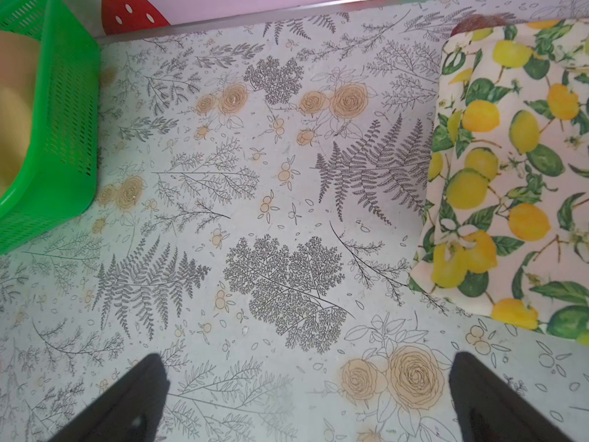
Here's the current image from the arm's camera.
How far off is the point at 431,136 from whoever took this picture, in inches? approx. 10.1 inches
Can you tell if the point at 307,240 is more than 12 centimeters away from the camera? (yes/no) yes
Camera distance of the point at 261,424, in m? approx. 0.253 meters
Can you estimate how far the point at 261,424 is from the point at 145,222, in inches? approx. 9.4 inches
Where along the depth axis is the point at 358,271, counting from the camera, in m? approx. 0.253 meters
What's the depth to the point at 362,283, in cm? approx. 24.9 centimeters
